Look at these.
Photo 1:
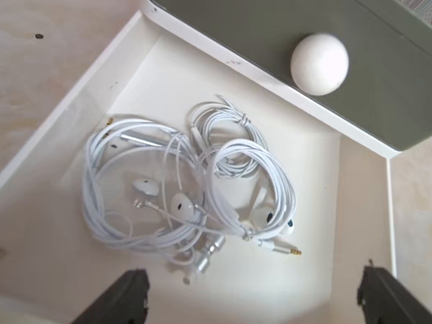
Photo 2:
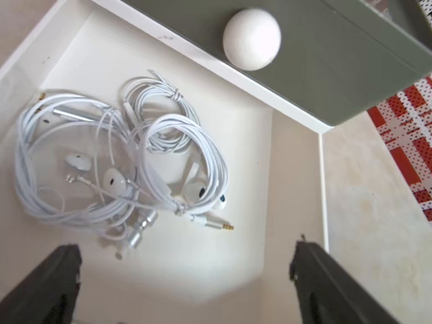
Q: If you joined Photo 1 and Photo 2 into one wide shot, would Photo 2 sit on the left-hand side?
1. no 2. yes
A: 1
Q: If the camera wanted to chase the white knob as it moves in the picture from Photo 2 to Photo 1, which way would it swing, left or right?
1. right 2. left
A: 1
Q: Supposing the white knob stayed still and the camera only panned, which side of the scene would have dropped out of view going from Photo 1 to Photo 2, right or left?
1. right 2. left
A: 2
